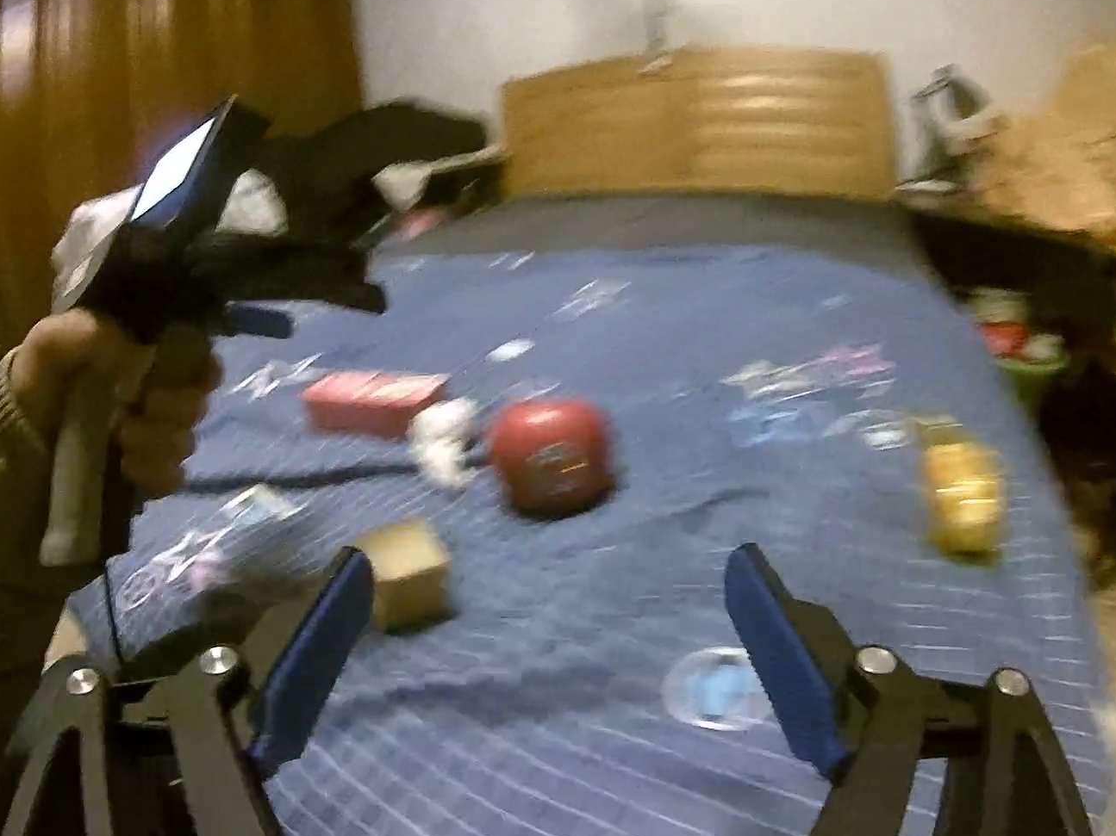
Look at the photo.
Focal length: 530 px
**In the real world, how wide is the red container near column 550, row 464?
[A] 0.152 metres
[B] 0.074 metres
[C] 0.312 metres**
B

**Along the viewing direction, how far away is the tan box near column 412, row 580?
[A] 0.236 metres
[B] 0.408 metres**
A

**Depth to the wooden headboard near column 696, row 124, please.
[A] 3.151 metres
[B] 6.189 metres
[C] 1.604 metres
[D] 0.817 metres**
C

